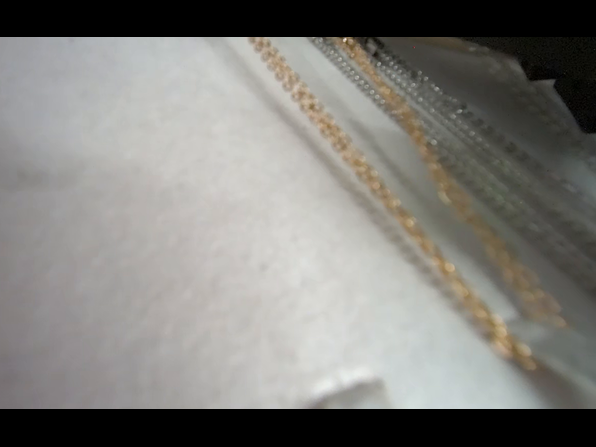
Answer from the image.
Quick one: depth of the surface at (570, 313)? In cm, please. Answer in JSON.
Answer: {"value_cm": 6.7}
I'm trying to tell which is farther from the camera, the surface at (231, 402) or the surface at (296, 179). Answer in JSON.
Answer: {"value": "surface at (296, 179)"}
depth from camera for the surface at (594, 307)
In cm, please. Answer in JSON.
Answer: {"value_cm": 6.9}
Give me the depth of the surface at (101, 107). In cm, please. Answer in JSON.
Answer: {"value_cm": 6.1}
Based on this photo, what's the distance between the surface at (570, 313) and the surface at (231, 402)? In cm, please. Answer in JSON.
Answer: {"value_cm": 6.0}
